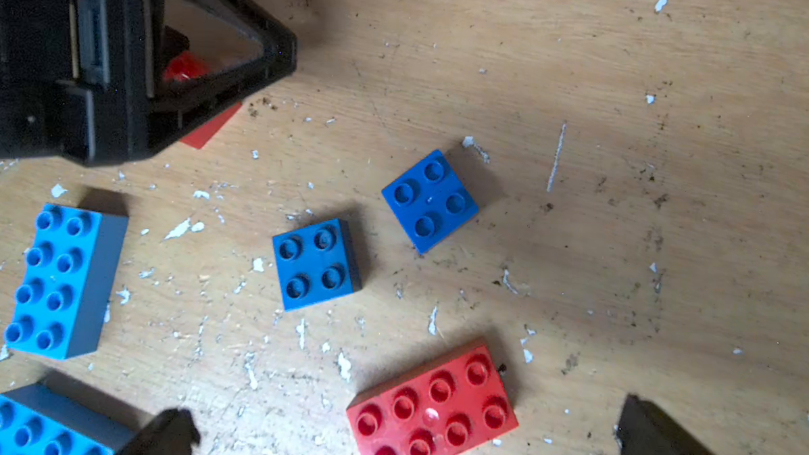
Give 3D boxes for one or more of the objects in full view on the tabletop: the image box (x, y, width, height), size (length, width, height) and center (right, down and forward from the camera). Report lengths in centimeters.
1. blue toy brick: [4, 204, 124, 156], [6.1, 3.7, 2.3], [-15.9, 2.2, 21.7] cm

